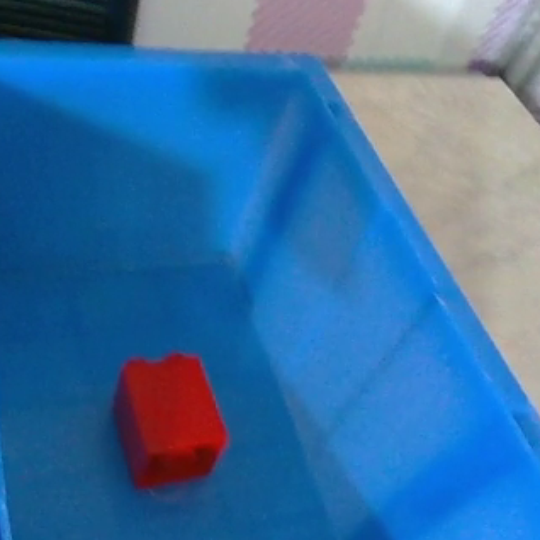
To move the bin at (403, 374) off the picture by the shortest route, should it be slid left or right? Return JSON.
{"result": "right"}
Turn this picture through a full turn: is the bin at (403, 374) then on the right or left of it? Return JSON.
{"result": "right"}
